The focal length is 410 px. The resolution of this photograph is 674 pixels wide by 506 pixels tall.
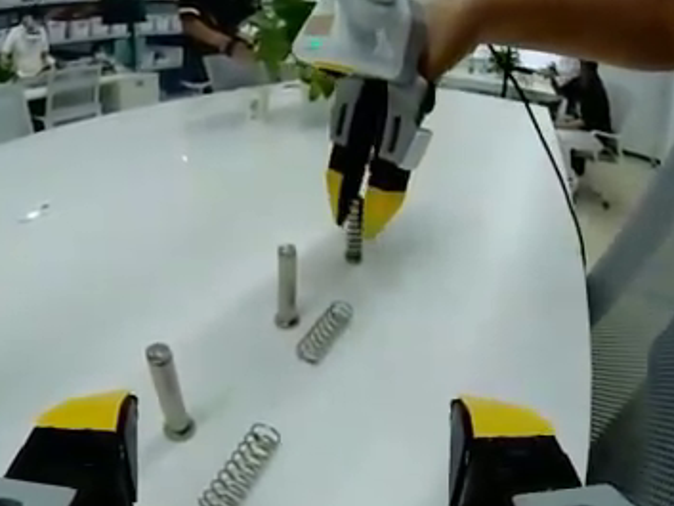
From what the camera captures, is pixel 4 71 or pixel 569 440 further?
pixel 4 71

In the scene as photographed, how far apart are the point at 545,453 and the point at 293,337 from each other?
7.83 inches

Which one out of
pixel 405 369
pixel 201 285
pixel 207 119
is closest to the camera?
pixel 405 369

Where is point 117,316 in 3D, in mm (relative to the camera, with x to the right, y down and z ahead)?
(-157, 49, 260)

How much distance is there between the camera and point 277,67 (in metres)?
0.83

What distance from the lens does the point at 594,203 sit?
2.87 m

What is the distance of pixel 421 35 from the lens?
23.6 centimetres

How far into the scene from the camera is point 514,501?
64mm

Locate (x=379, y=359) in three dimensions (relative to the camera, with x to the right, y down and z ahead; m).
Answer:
(0.027, 0.067, 0.246)

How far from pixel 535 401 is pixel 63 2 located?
17.111ft

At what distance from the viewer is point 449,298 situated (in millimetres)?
308

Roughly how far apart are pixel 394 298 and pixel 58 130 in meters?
1.00

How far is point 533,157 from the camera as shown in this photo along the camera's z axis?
740 mm

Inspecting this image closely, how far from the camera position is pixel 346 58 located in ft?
0.74

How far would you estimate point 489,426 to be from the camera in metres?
0.10

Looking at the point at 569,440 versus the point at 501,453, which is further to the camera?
the point at 569,440

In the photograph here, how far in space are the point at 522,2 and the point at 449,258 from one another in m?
0.23

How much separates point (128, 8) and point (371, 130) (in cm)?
395.7

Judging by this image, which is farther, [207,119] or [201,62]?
[201,62]

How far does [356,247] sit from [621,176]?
14.983ft

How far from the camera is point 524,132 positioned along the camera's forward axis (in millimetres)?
976

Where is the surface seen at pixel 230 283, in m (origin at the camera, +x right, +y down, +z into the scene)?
(-0.084, 0.025, 0.311)

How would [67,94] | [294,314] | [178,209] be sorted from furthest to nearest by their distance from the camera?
[67,94]
[178,209]
[294,314]
